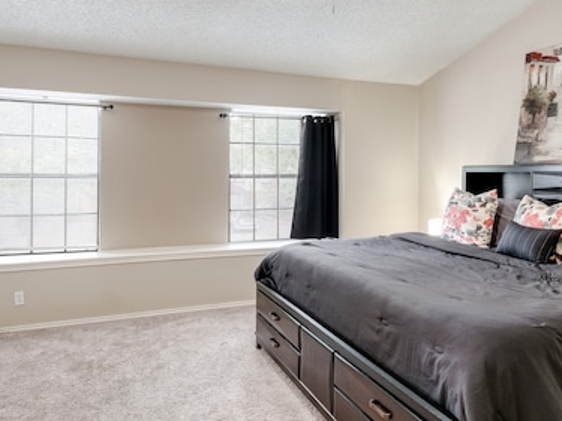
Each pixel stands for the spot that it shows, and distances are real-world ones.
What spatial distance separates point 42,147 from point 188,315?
2.10 m

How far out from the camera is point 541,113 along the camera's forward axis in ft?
11.7

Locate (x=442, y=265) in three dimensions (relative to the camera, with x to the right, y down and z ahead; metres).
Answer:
(0.96, 0.32, 2.60)

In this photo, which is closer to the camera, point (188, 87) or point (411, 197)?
point (188, 87)

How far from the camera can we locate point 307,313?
8.57 feet

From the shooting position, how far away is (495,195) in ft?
11.7

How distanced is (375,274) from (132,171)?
2.84m

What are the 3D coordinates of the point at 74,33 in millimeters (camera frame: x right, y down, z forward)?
(-1706, -1459, 3399)

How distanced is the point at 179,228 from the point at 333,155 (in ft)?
6.17

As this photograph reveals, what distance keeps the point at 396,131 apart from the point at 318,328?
326cm

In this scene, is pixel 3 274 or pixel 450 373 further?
pixel 3 274

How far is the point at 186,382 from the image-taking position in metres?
2.83

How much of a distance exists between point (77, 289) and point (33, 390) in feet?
4.08

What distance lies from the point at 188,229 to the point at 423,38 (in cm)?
301

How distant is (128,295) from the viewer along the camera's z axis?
4.04 m

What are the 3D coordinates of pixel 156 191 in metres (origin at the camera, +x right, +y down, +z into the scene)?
(-1.27, -0.21, 4.35)

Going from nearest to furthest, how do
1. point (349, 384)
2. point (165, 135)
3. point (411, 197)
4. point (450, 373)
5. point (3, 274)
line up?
point (450, 373) → point (349, 384) → point (3, 274) → point (165, 135) → point (411, 197)

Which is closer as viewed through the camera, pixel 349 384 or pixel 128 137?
pixel 349 384

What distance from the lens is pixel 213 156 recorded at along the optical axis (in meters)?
4.53

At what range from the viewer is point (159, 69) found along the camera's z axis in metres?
3.98

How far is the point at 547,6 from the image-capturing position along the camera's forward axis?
3.50m

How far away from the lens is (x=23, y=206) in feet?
13.1

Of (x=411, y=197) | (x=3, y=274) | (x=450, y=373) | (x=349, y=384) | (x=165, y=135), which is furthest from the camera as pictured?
(x=411, y=197)
